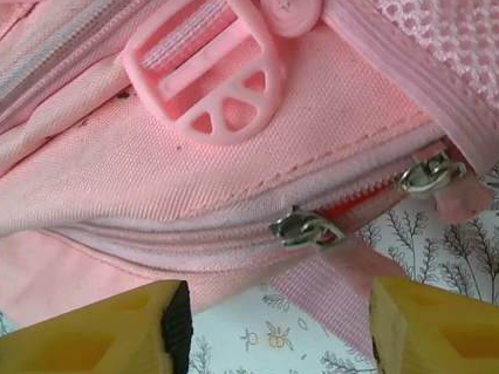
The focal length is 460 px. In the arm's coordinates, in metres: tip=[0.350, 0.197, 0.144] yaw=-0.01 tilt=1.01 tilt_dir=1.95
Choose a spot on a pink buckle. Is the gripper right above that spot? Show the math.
Pink buckle: at (205, 73)
Going straight down, the gripper lands at: (437, 323)
Gap right in the picture ≈ -0.009 m
Gap up in the picture ≈ 0.049 m
Picture right, in the arm's axes = (cos(yaw), sin(yaw)) = (cos(-0.01), sin(-0.01)) = (1.000, -0.010)
Picture up, in the arm's axes = (-sin(yaw), cos(yaw)) = (0.010, 1.000)
Move = gap right × picture right + gap up × picture up = -0.009 × (1.000, -0.010) + 0.049 × (0.010, 1.000) = (-0.009, 0.049) m
New position = tip + move = (0.350, 0.197) + (-0.009, 0.049) = (0.341, 0.246) m
Length of the move = √((-0.009)² + 0.049²) = 0.050 m
Lined up (within 0.02 m)? 0.050 ≥ 0.02, so no
